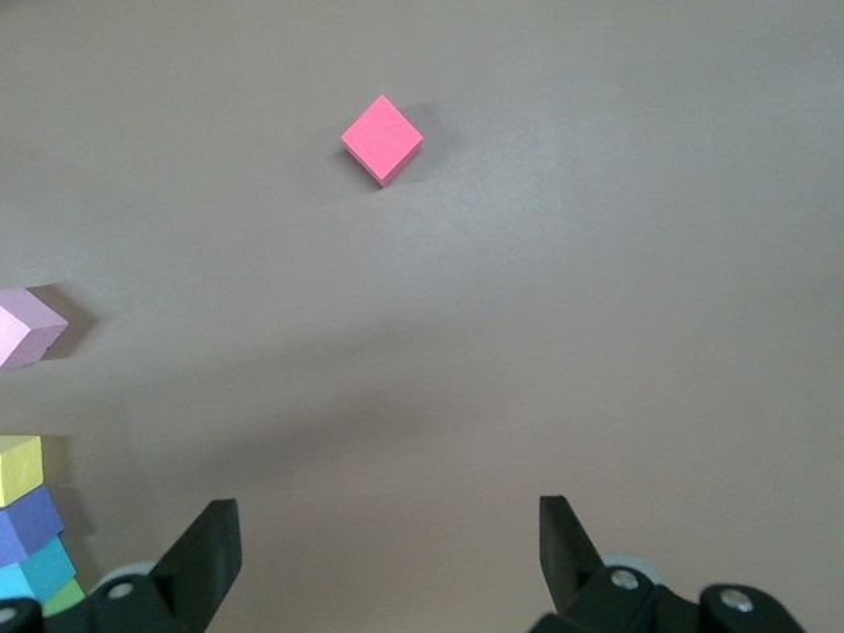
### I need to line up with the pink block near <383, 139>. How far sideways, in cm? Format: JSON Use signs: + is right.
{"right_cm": -2.8}

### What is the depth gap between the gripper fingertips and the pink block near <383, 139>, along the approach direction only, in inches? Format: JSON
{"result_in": 14.7}

